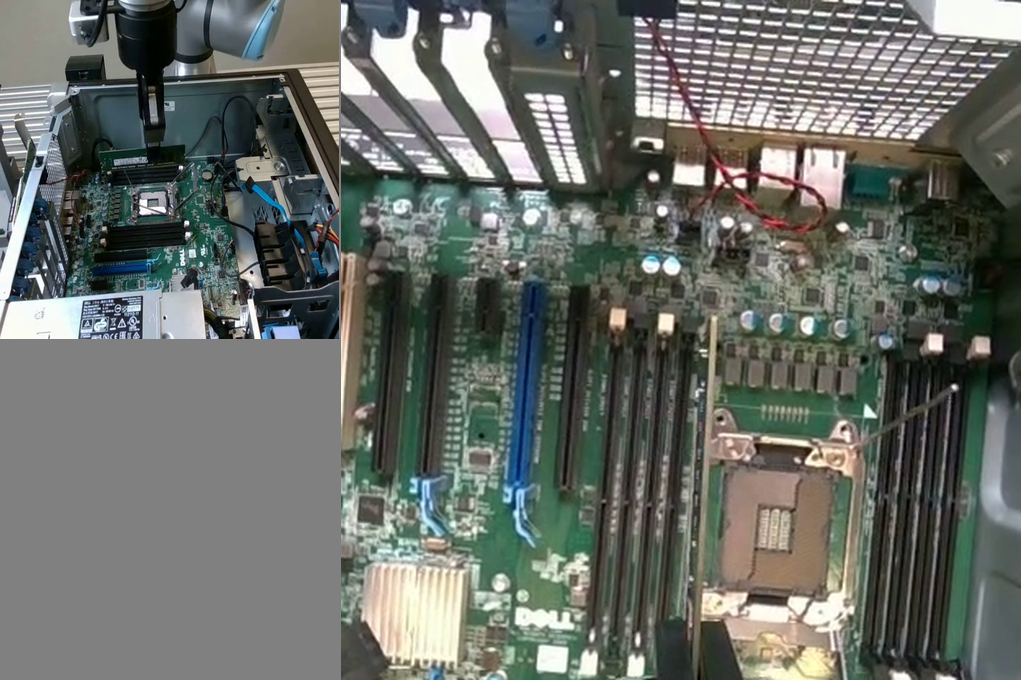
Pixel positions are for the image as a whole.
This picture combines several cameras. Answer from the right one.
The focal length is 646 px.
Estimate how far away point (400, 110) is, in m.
0.218
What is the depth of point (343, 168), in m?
0.283
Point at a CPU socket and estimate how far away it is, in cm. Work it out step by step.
Location: (783, 523)
Opposite edges: (770, 633), (786, 437)
Apparent size = √((786 − 770)² + (633 − 437)²) = 197 px
Actual size ≈ 8.6 cm
Distance from the camera = focal length × actual size / apparent size = 646 × 8.6 / 197 = 28.2 cm
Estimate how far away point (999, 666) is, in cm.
26.6
